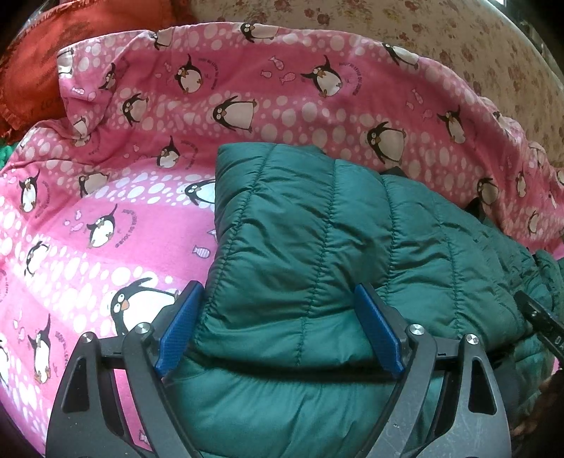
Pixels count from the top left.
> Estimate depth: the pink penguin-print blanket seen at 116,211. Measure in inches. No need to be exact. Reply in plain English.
The camera sees the pink penguin-print blanket seen at 116,211 at a depth of 7 in.
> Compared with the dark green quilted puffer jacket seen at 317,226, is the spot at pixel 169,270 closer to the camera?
no
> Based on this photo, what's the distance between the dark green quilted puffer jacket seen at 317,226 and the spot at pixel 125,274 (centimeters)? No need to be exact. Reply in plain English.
distance from the dark green quilted puffer jacket seen at 317,226 to the spot at pixel 125,274 is roughly 14 cm
